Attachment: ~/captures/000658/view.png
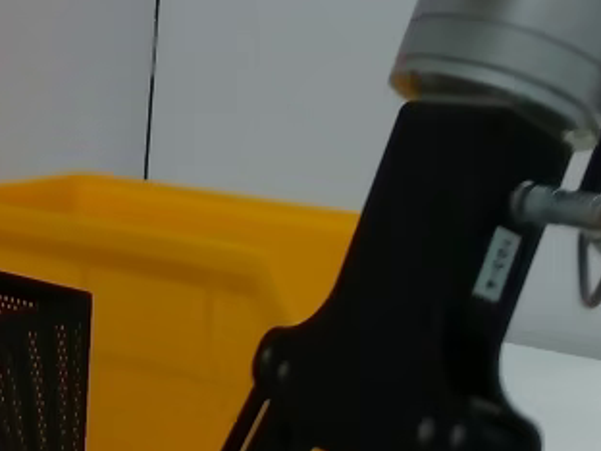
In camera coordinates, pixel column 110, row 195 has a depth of 647 millimetres.
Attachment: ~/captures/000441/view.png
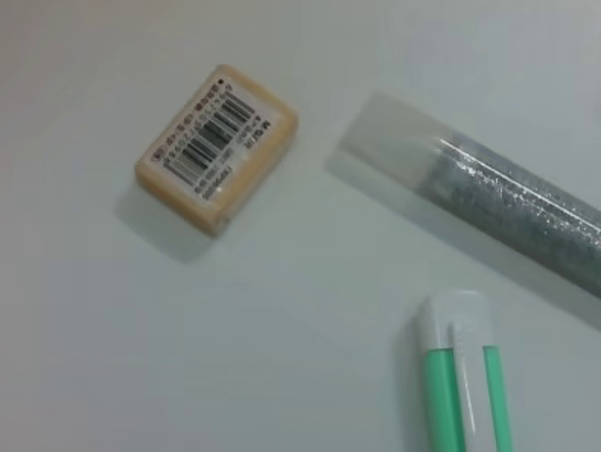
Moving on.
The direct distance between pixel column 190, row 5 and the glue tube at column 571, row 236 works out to 105 millimetres.
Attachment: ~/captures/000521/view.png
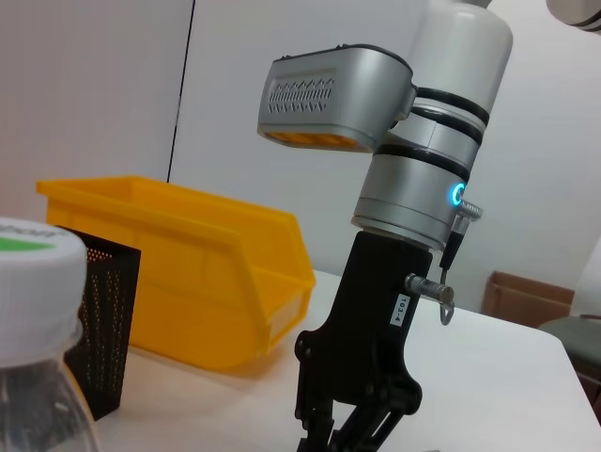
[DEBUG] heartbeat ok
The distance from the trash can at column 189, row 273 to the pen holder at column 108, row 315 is 104 millimetres.
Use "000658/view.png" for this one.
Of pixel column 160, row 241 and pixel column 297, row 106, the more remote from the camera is pixel column 297, row 106.
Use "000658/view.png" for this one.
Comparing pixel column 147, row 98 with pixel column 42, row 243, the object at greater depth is pixel column 147, row 98.
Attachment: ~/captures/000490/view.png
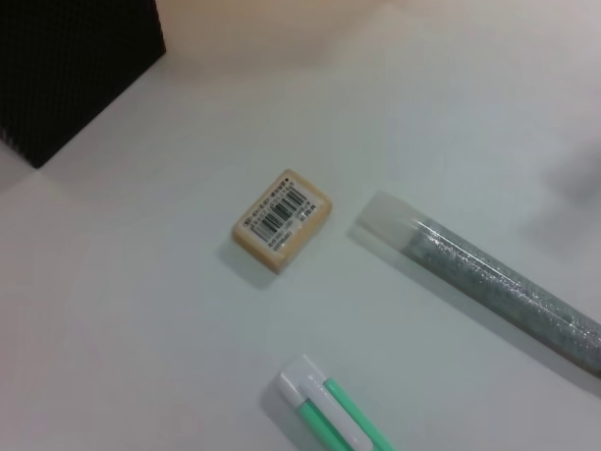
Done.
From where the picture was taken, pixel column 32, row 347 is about 205 millimetres away.
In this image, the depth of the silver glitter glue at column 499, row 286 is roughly 215 millimetres.
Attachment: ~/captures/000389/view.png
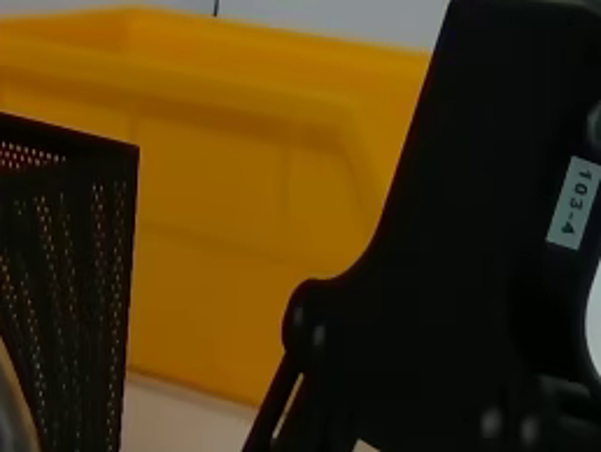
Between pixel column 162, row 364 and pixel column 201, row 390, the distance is 18 millimetres.
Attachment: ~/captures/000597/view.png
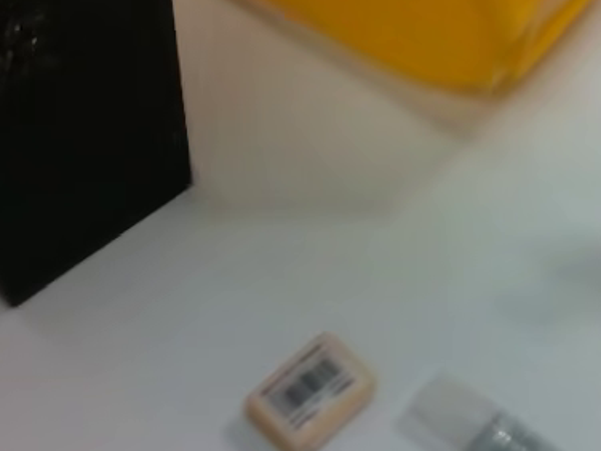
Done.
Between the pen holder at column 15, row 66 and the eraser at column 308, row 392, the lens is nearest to the pen holder.
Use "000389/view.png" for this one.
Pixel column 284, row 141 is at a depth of 479 millimetres.
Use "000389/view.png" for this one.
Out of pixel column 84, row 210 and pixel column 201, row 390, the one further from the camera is pixel column 201, row 390.
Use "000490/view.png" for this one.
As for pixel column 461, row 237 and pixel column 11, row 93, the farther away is pixel column 461, row 237.
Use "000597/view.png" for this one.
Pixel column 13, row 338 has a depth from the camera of 297 millimetres.
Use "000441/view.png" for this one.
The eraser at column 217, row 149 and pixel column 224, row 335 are 41 millimetres apart.
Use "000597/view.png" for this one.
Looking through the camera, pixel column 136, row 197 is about 310 millimetres away.
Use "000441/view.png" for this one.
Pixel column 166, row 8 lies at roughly 226 millimetres from the camera.
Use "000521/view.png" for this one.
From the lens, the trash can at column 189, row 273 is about 450 millimetres away.
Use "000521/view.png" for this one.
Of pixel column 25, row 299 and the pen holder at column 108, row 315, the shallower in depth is pixel column 25, row 299.
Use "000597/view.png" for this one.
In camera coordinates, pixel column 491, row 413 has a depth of 282 millimetres.
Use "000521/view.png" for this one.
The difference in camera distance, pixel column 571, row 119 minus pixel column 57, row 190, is 1892 millimetres.
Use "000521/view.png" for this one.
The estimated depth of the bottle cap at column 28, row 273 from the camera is 98 millimetres.
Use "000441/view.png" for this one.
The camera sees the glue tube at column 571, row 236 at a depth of 205 millimetres.
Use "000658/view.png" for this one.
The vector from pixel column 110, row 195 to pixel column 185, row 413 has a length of 181 millimetres.
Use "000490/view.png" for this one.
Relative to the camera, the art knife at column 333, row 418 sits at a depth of 194 millimetres.
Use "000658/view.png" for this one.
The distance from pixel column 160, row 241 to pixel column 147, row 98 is 473 millimetres.
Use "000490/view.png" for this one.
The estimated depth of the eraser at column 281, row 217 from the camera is 215 millimetres.
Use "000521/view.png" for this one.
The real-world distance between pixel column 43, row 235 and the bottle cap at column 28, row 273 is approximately 15 millimetres.
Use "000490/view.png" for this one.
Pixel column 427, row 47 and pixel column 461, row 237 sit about 87 millimetres from each other.
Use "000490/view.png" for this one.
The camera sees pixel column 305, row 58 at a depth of 256 millimetres.
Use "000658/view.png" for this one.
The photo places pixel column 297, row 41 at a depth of 914 millimetres.
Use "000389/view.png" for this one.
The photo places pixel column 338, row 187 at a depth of 476 millimetres.
